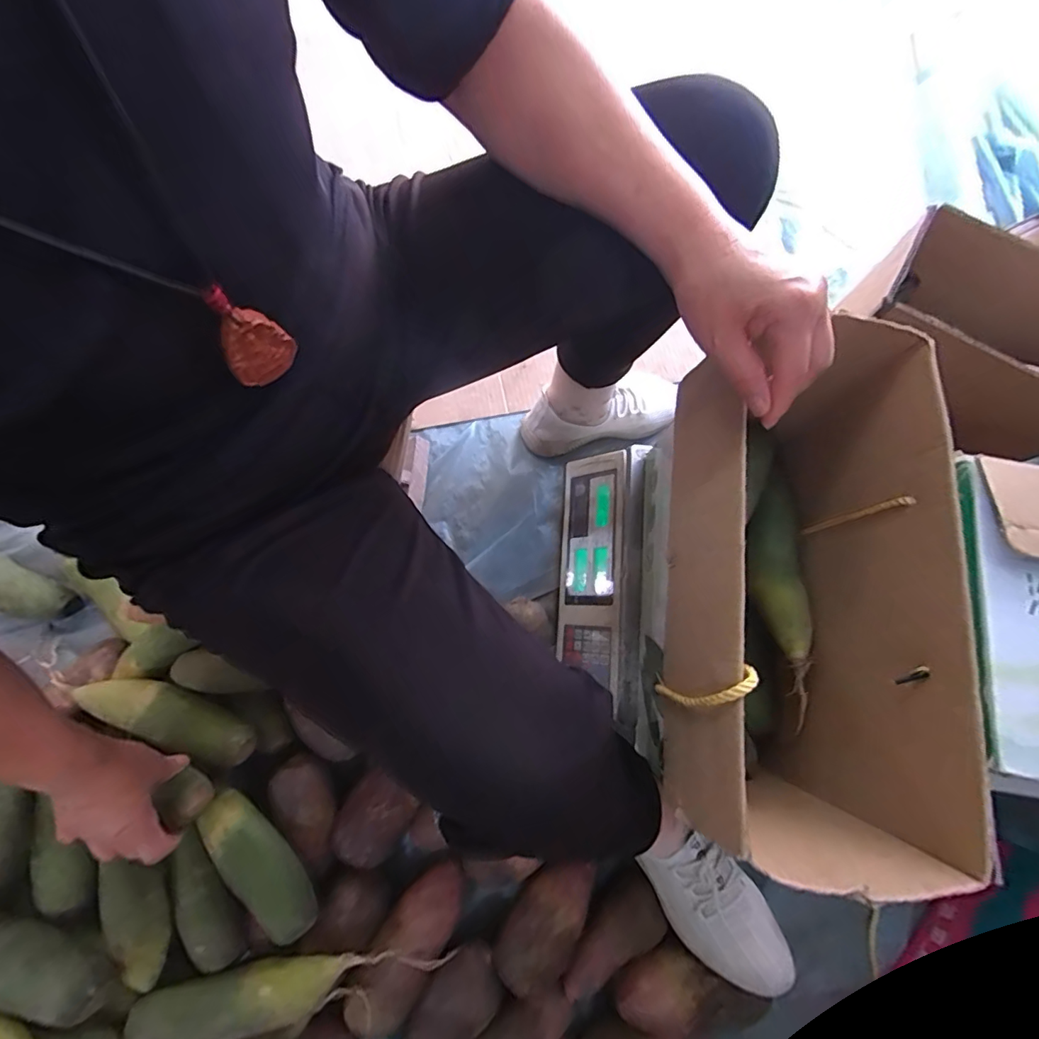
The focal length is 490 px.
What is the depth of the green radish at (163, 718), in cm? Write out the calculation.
Endpoints: (87, 684), (250, 755)
True size ~ 19.2 cm
Size in pixels = sqrt((250 - 87)**2 + (755 - 684)**2) = 178 px
Distance from the camera = focal length * true size / size in pixels = 490 * 19.2 / 178 = 52.9 cm
